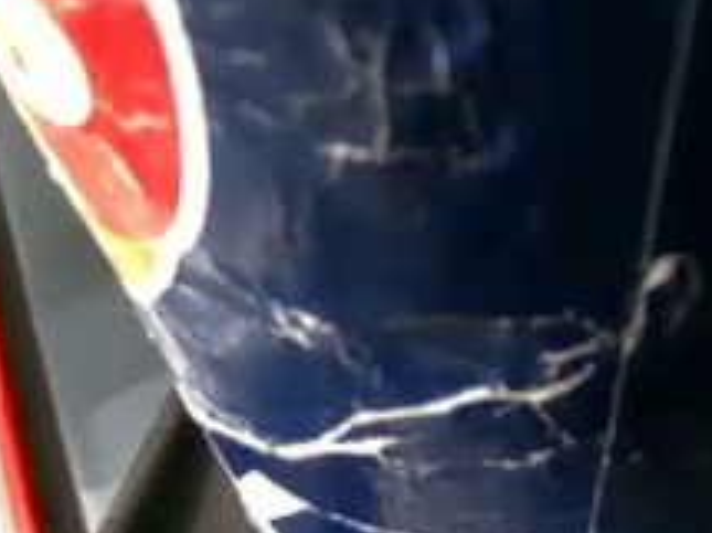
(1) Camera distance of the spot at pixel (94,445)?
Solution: It's 0.215 m away.
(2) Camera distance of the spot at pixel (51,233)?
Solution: It's 0.247 m away.
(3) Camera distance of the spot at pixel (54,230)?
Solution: It's 0.247 m away.
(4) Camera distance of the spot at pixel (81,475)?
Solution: It's 0.212 m away.
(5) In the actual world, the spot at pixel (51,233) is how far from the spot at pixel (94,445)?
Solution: Just about 0.055 m.
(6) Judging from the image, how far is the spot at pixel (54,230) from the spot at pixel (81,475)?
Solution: Just about 0.062 m.
